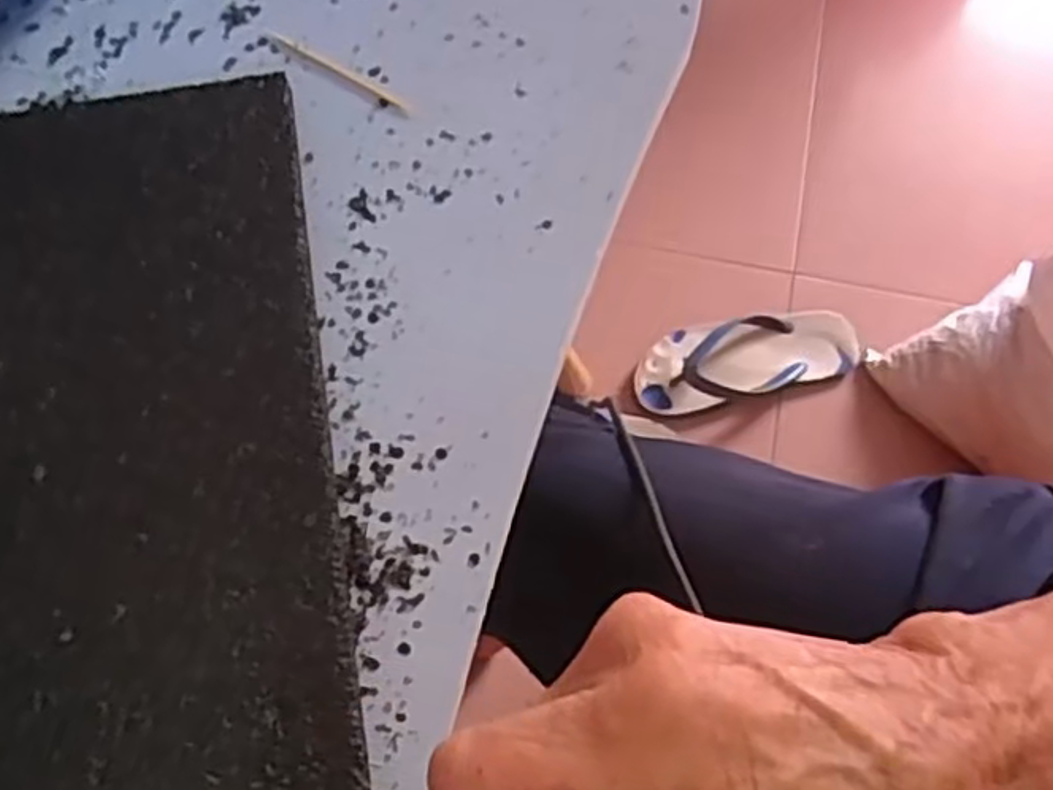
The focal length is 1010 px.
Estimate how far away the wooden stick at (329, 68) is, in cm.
33.6
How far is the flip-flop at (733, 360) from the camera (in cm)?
107.0
